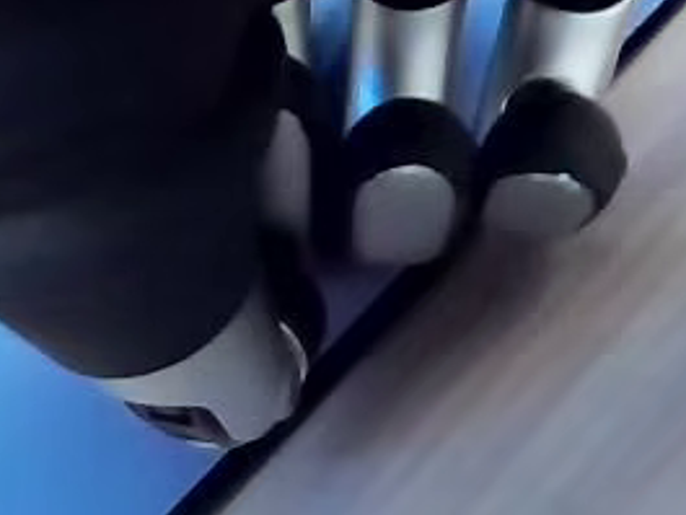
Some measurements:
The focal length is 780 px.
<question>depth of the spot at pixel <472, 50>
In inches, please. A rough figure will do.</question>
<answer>The camera is 6 in from the spot at pixel <472, 50>.</answer>
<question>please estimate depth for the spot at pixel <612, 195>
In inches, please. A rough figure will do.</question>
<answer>Depth: 4 in.</answer>
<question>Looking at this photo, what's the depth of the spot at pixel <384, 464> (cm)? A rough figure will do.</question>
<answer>11 cm or so.</answer>
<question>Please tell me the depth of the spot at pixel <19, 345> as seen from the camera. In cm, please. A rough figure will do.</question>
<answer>Its depth is about 11 cm.</answer>
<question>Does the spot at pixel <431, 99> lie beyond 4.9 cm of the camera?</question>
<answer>yes</answer>
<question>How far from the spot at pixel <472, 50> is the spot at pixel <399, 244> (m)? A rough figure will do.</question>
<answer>About 0.04 m.</answer>
